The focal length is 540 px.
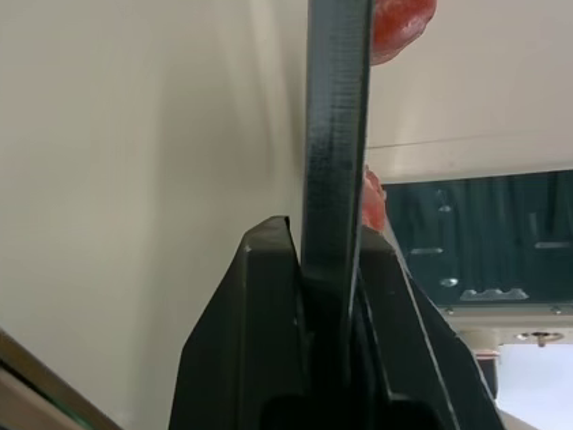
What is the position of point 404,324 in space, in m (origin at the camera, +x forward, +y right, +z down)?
(0.065, 0.014, 0.013)

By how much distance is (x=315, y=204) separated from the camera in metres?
0.063

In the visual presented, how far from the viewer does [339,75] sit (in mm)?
61

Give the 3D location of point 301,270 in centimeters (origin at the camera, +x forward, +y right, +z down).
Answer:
(6.8, 0.2, 0.7)

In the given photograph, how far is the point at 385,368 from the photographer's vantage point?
60 mm

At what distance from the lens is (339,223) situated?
63 mm

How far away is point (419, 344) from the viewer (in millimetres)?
63

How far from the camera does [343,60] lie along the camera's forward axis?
2.38 inches

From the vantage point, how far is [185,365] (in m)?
0.063

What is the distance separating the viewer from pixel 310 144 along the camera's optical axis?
6.2 centimetres

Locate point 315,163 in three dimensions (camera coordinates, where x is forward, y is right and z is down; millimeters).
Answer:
(62, 3, -6)

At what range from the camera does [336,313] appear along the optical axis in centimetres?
6.7
